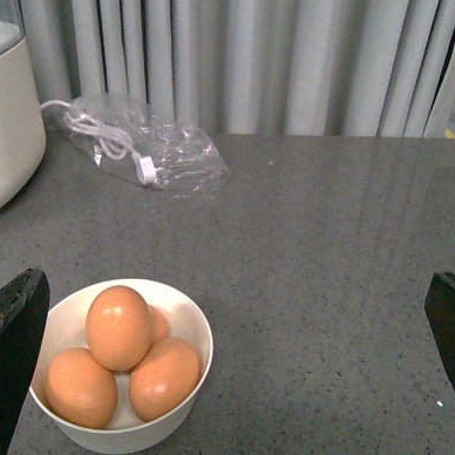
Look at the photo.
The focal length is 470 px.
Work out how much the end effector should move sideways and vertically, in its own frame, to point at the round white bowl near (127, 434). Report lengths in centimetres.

left by 4.4 cm; down by 18.1 cm

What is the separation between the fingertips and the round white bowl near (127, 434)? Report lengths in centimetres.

20.1 cm

